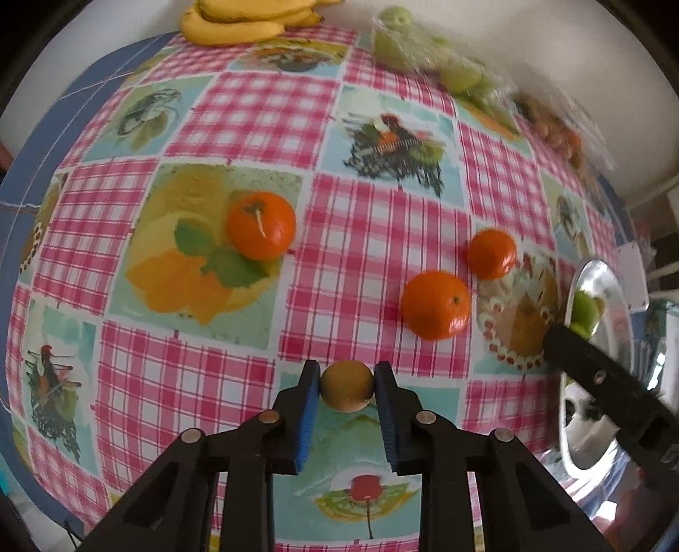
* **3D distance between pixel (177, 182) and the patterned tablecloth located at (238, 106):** 9cm
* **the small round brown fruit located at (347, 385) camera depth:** 11cm
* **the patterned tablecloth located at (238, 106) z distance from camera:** 16cm
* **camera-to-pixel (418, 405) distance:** 8cm
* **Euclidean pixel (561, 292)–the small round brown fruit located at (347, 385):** 23cm
